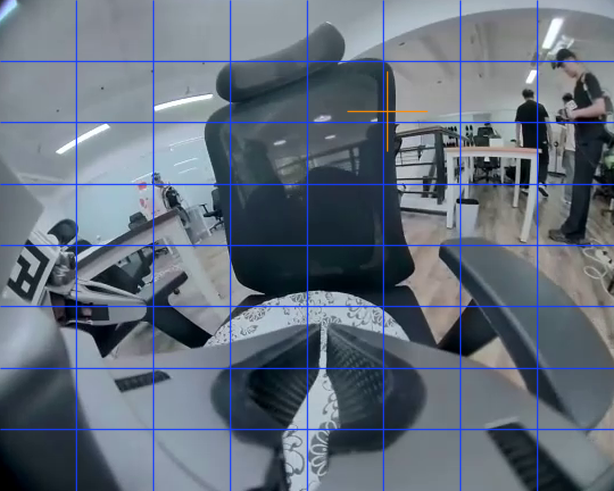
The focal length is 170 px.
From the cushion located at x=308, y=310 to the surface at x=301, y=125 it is 16.7 inches.
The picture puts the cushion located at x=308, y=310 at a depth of 15.1 inches.
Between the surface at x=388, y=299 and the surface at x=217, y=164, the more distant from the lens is the surface at x=217, y=164.
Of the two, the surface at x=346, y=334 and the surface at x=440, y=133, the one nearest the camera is the surface at x=346, y=334.
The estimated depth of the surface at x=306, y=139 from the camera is 13.6 inches.
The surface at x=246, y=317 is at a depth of 15.2 inches.
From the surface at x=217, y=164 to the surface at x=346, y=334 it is 19.9 inches.
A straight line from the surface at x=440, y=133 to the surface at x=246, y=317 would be 90.3 inches long.
